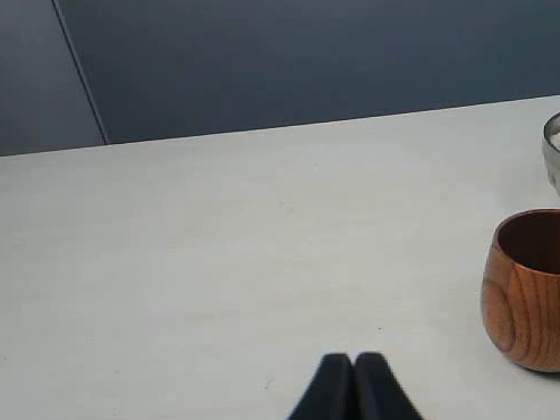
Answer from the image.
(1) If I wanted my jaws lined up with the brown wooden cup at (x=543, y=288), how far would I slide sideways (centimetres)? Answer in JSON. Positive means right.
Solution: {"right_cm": 9.9}
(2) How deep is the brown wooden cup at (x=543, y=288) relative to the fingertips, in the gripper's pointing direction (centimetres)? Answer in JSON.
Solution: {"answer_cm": 16.0}
